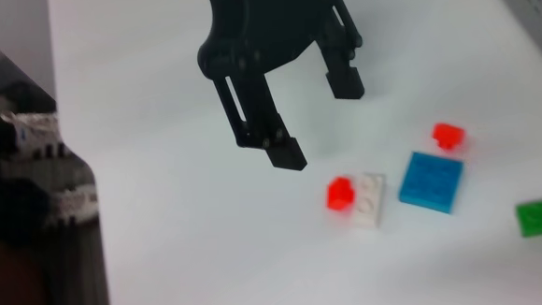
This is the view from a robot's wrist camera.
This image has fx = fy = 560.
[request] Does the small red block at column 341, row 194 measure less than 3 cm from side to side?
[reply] Yep
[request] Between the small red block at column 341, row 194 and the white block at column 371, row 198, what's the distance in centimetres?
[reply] 1.9
